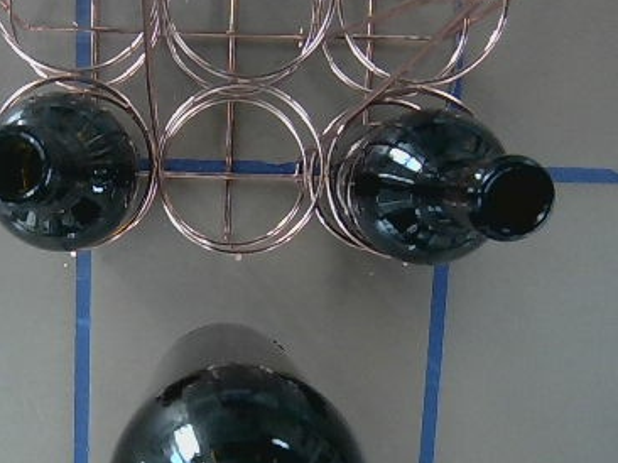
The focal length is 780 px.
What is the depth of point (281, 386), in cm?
20.5
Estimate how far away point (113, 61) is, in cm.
49.8
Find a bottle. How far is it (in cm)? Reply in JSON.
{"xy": [56, 163], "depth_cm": 26.3}
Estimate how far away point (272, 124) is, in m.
0.51
